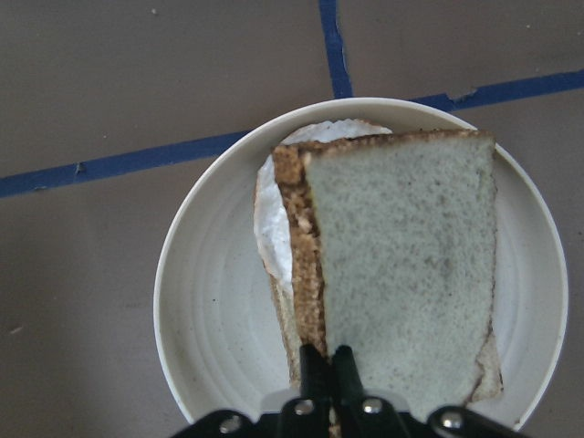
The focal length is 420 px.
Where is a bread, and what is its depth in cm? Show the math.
Position in the image: (390, 213)
Edges: (381, 135), (389, 389)
Apparent size = sqrt((389 - 381)^2 + (389 - 135)^2) = 254 px
Physical size ≈ 10.0 cm
Distance = focal length * physical size / apparent size = 420 * 10.0 / 254 = 16.5 cm
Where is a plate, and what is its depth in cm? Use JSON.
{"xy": [222, 353], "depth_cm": 21.7}
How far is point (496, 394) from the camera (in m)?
0.21
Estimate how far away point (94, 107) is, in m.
0.21
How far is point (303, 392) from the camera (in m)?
0.13
